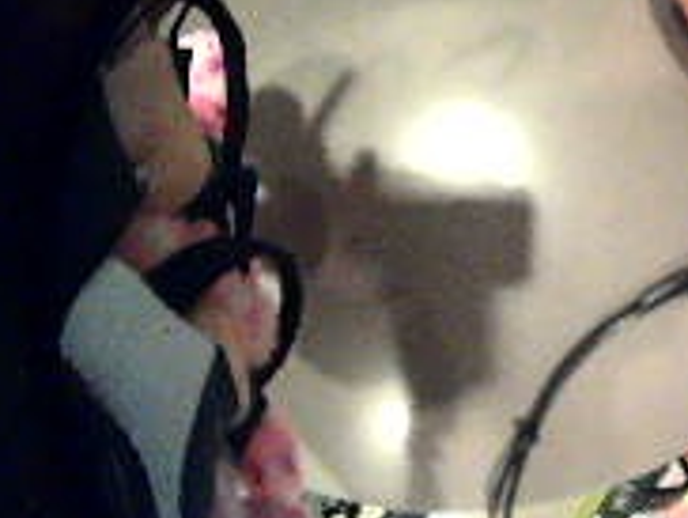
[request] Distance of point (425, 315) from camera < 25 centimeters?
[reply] yep
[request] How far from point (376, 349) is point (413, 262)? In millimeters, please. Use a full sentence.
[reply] The direct distance between point (413, 262) and point (376, 349) works out to 43 millimeters.
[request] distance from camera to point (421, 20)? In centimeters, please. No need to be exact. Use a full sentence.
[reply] Point (421, 20) is at a depth of 11 centimeters.
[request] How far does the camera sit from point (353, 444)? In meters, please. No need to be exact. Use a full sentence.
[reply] The distance between the lens and point (353, 444) is 0.15 meters.
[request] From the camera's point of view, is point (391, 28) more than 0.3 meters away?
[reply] nope
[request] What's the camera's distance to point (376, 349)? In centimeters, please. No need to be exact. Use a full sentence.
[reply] Point (376, 349) has a depth from the camera of 14 centimeters.
